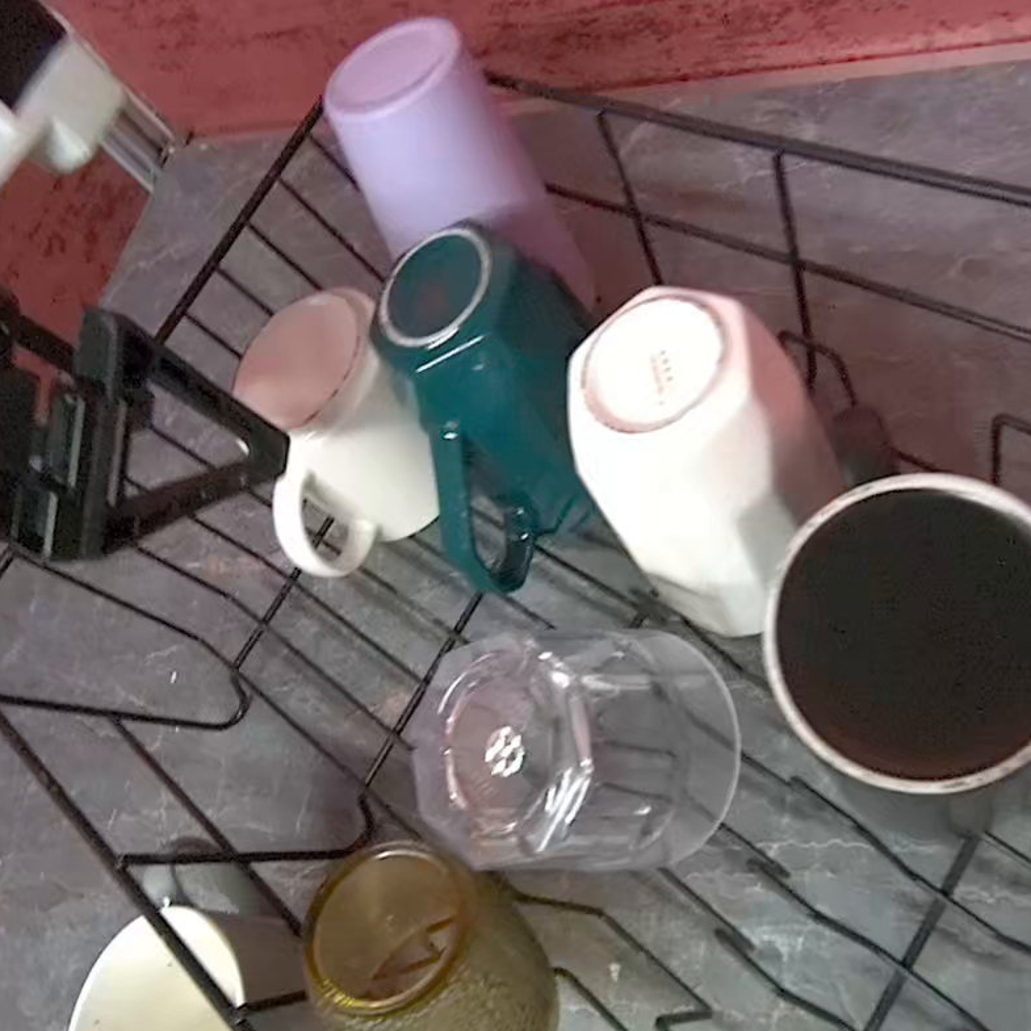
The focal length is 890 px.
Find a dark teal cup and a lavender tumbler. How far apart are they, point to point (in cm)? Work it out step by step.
Dark teal cup: pixel (481, 327), depth ≈ 30.3 cm
Lavender tumbler: pixel (438, 158), depth ≈ 35.2 cm
Difference in the image plane ≈ 8.0 cm
Depth difference = 35.2 - 30.3 = 4.9 cm
Straight-line distance = sqrt(difference in the image plane^2 + depth difference^2) = sqrt(8.0^2 + 4.9^2) = 9.4 cm
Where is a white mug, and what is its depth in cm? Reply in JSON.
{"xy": [315, 382], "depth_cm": 37.3}
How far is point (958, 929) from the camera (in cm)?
30.8
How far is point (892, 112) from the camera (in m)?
0.437
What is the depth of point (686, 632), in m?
0.383
